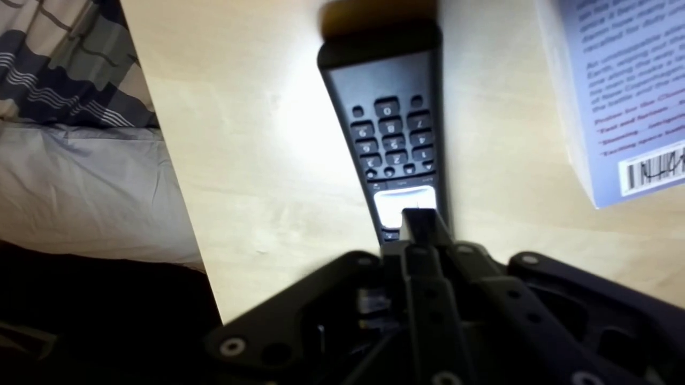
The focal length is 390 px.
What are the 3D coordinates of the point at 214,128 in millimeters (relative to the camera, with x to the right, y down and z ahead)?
(-72, -35, 216)

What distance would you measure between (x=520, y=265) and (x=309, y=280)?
6.3 cm

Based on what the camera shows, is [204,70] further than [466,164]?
No

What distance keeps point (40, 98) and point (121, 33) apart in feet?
0.786

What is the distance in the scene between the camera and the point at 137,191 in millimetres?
764

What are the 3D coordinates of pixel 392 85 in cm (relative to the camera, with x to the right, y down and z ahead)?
(2.0, -4.4, 16.1)

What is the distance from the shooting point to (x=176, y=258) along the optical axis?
0.932 meters

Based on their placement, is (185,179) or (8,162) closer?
(185,179)

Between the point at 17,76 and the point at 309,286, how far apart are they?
0.798m

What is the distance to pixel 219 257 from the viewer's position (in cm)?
32.0

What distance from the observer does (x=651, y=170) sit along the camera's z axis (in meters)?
0.186

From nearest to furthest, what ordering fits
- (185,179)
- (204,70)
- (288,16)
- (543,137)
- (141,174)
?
(288,16) → (204,70) → (543,137) → (185,179) → (141,174)

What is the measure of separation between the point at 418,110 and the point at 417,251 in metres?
0.071

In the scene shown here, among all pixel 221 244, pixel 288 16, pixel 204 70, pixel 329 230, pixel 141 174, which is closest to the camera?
pixel 288 16

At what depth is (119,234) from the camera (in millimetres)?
852

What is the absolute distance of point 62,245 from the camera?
906mm

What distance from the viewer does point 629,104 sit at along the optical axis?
0.158 m

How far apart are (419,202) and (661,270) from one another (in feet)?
0.771

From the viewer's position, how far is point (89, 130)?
2.402 ft

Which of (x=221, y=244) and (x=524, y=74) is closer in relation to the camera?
(x=524, y=74)

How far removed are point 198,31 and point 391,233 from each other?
0.489ft

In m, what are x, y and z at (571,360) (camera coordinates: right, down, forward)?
(0.042, 0.031, 0.073)

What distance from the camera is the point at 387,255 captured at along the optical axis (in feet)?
0.435
